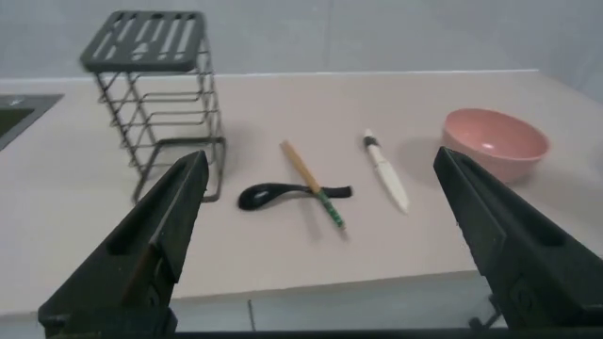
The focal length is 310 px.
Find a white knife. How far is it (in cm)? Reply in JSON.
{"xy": [386, 169], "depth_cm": 48.6}
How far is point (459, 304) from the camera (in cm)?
45.2
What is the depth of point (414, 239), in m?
0.39
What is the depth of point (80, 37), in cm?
67.2
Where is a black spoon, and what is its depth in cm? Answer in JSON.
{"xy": [257, 196], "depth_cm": 40.6}
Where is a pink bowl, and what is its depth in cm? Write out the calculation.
Location: (496, 141)
Endpoints: (451, 112), (535, 165)
Apparent span = √((535 - 451)² + (165 - 112)²) = 99 px
Real span ≈ 15.2 cm
Distance from the camera = focal length × real span / apparent span = 310 × 15.2 / 99 = 47.6 cm
